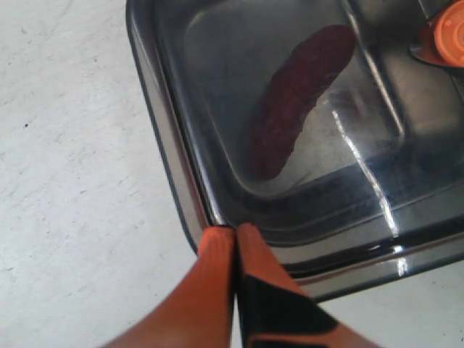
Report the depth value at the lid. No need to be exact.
8 inches

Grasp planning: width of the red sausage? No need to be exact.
1 inch

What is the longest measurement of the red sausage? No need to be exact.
4 inches

